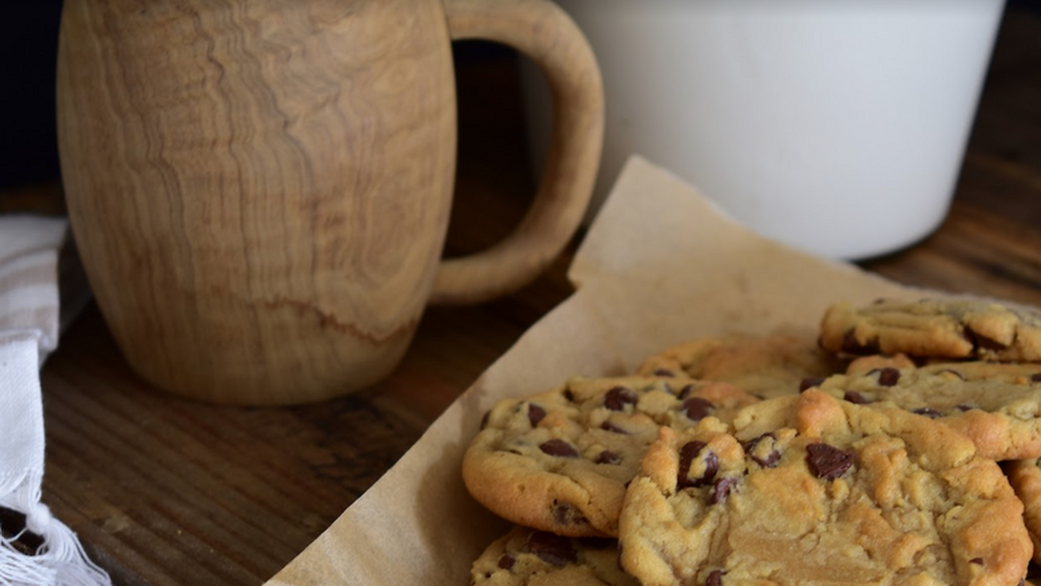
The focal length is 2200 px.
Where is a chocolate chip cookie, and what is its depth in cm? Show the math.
Location: (820, 545)
Edges: (621, 537), (1029, 553)
Apparent span = √((1029 − 621)² + (553 − 537)²) = 408 px
Actual span ≈ 8.3 cm
Distance = focal length × actual span ÷ apparent span = 2200 × 8.3 ÷ 408 = 44.8 cm
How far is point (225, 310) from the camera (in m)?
0.52
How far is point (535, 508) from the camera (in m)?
0.46
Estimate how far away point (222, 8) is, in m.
0.48
